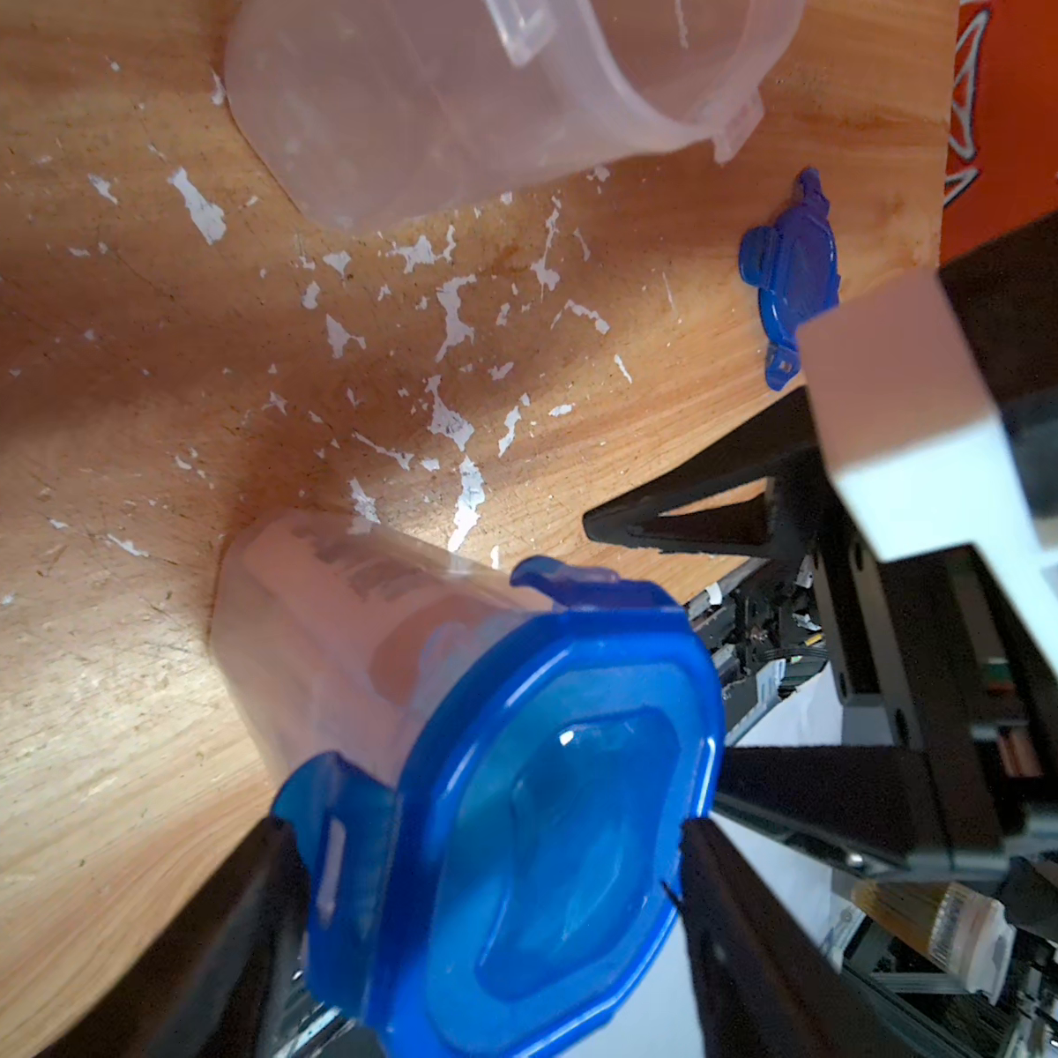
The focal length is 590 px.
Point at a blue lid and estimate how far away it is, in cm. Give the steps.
Location: (489, 905)
Edges: (335, 1003), (708, 657)
Apparent size = √((708 - 335)² + (1003 - 657)²) = 509 px
Physical size ≈ 8.1 cm
Depth = focal length × physical size / apparent size = 590 × 8.1 / 509 = 9.4 cm
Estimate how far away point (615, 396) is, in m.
0.307
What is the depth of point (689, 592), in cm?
37.9
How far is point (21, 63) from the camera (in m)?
0.151
